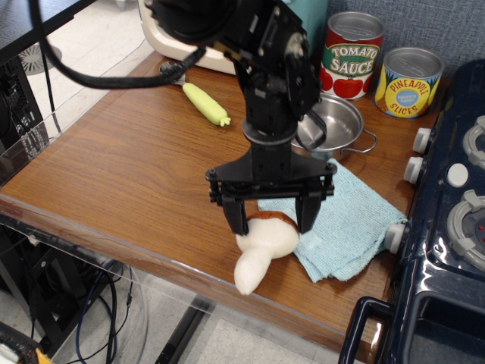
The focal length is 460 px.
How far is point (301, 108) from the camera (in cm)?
31.1
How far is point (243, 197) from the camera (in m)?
0.377
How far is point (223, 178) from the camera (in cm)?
35.9
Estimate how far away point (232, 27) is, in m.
0.215
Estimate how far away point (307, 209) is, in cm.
37.6
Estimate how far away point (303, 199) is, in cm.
36.9
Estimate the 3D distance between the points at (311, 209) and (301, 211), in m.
0.011
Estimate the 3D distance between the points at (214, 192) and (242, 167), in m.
0.031
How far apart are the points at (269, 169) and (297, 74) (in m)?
0.086
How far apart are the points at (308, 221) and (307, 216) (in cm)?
0.6
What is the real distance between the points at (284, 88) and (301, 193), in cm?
10.4
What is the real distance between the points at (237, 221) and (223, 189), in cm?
3.3
